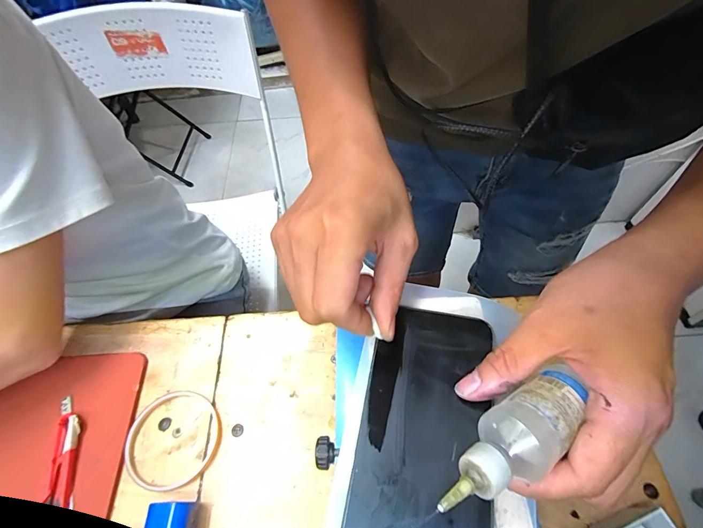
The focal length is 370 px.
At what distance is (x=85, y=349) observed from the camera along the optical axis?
0.387 meters

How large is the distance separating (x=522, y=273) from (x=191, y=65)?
713 mm

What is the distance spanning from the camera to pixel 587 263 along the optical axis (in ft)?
0.674

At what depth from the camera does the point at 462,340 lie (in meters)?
0.242

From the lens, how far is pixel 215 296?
23.04 inches

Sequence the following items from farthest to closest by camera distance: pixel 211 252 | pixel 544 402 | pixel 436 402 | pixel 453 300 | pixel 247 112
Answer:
pixel 247 112 → pixel 211 252 → pixel 453 300 → pixel 436 402 → pixel 544 402

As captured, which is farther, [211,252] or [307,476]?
[211,252]

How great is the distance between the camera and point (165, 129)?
5.302 feet

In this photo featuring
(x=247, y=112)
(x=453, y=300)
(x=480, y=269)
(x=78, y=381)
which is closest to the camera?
(x=453, y=300)

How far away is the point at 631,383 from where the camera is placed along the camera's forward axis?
0.168 metres

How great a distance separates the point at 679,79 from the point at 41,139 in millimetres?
474

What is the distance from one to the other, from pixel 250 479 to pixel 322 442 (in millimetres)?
147

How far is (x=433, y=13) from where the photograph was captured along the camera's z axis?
237mm

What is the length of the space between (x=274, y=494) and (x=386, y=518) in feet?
0.545

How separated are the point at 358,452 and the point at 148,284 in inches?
16.09

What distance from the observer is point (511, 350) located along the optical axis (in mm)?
208

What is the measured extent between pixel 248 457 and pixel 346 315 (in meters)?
0.213

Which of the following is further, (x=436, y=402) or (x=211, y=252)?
(x=211, y=252)

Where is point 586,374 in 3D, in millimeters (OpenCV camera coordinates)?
(117, 54, 182)

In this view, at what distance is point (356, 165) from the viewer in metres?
0.232

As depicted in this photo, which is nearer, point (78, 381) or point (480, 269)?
point (78, 381)

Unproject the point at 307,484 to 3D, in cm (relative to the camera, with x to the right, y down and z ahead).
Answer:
(-3.8, 19.0, 31.5)

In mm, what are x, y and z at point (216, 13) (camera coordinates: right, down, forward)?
(-227, -420, 616)
